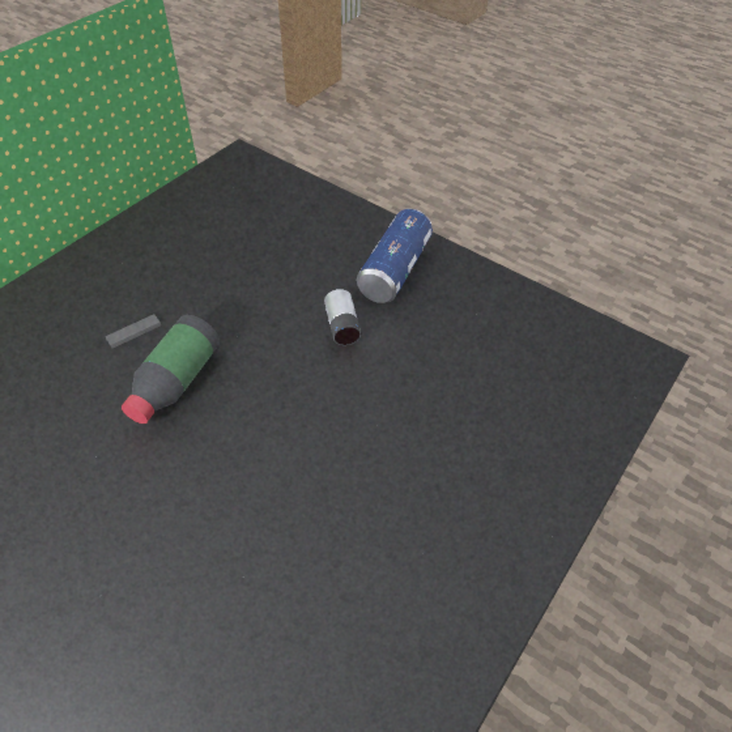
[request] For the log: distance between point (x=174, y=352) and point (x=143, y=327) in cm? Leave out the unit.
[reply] 10.6
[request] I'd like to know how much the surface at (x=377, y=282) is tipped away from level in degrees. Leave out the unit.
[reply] 89
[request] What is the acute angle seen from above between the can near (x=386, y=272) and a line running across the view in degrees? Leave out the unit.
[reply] 66
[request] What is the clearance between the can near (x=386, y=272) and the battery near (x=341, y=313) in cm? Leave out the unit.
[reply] 1.7
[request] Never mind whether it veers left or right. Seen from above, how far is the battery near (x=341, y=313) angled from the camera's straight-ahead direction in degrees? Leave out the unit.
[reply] 13
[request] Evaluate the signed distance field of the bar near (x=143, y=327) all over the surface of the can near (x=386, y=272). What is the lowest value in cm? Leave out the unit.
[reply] 24.0
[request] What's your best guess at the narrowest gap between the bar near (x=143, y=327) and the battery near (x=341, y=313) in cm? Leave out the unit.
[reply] 19.7
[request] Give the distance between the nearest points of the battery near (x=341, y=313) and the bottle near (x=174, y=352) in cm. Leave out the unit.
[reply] 12.7
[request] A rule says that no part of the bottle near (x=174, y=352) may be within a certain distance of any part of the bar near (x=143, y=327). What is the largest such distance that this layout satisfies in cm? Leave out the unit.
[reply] 4.2
